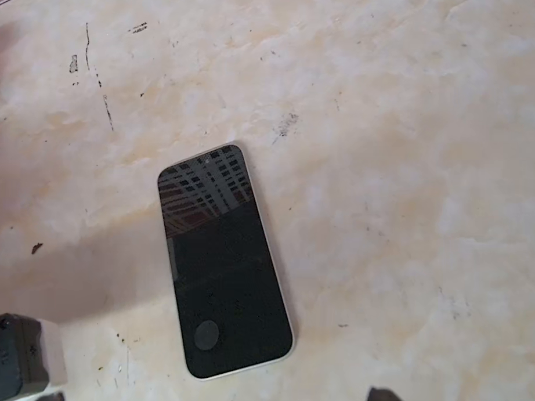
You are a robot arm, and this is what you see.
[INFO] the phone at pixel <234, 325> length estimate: 150mm
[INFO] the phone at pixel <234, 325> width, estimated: 70mm
